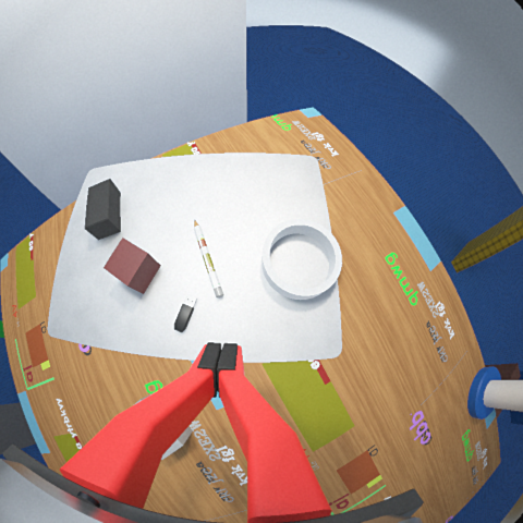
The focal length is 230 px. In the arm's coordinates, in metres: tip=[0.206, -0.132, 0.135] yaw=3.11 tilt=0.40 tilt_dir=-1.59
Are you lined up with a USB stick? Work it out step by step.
USB stick: at (185, 314)
Going straight down, the gripper lands at: (235, 348)
Gap right in the image ≈ -0.056 m
Gap up in the image ≈ 0.035 m
Image right, in the arm's axes = (cos(yaw), sin(yaw)) = (cos(3.11), sin(3.11)) = (-1.000, 0.032)
Image up, in the arm's axes = (-sin(yaw), cos(yaw)) = (-0.032, -1.000)
Move = gap right × image right + gap up × image up = -0.056 × (-1.000, 0.032) + 0.035 × (-0.032, -1.000) = (0.055, -0.037) m
Target = tip + move = (0.206, -0.132) + (0.055, -0.037) = (0.261, -0.169) m
Distance to move = √(0.055² + (-0.037)²) = 0.066 m
Lined up (within 0.02 m)? 0.066 ≥ 0.02, so no
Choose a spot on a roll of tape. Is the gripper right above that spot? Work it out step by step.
Roll of tape: at (316, 235)
Going straight down, the gripper lands at: (235, 348)
Gap right in the image ≈ 0.094 m
Gap up in the image ≈ 0.132 m
Image right, in the arm's axes = (cos(yaw), sin(yaw)) = (cos(3.11), sin(3.11)) = (-1.000, 0.032)
Image up, in the arm's axes = (-sin(yaw), cos(yaw)) = (-0.032, -1.000)
Move = gap right × image right + gap up × image up = 0.094 × (-1.000, 0.032) + 0.132 × (-0.032, -1.000) = (-0.098, -0.129) m
Target = tip + move = (0.206, -0.132) + (-0.098, -0.129) = (0.108, -0.261) m
Distance to move = √((-0.098)² + (-0.129)²) = 0.162 m
Lined up (within 0.02 m)? 0.162 ≥ 0.02, so no
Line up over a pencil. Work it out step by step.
Pencil: at (208, 260)
Going straight down, the gripper lands at: (235, 348)
Gap right in the image ≈ -0.034 m
Gap up in the image ≈ 0.097 m
Image right, in the arm's axes = (cos(yaw), sin(yaw)) = (cos(3.11), sin(3.11)) = (-1.000, 0.032)
Image up, in the arm's axes = (-sin(yaw), cos(yaw)) = (-0.032, -1.000)
Move = gap right × image right + gap up × image up = -0.034 × (-1.000, 0.032) + 0.097 × (-0.032, -1.000) = (0.031, -0.098) m
Target = tip + move = (0.206, -0.132) + (0.031, -0.098) = (0.237, -0.230) m
Distance to move = √(0.031² + (-0.098)²) = 0.103 m
Lined up before moving (within 0.02 m)? 0.103 ≥ 0.02, so no
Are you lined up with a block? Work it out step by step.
Block: at (132, 266)
Going straight down, the gripper lands at: (235, 348)
Gap right in the image ≈ -0.113 m
Gap up in the image ≈ 0.077 m
Image right, in the arm's axes = (cos(yaw), sin(yaw)) = (cos(3.11), sin(3.11)) = (-1.000, 0.032)
Image up, in the arm's axes = (-sin(yaw), cos(yaw)) = (-0.032, -1.000)
Move = gap right × image right + gap up × image up = -0.113 × (-1.000, 0.032) + 0.077 × (-0.032, -1.000) = (0.111, -0.081) m
Target = tip + move = (0.206, -0.132) + (0.111, -0.081) = (0.317, -0.213) m
Distance to move = √(0.111² + (-0.081)²) = 0.137 m
Lined up (within 0.02 m)? 0.137 ≥ 0.02, so no
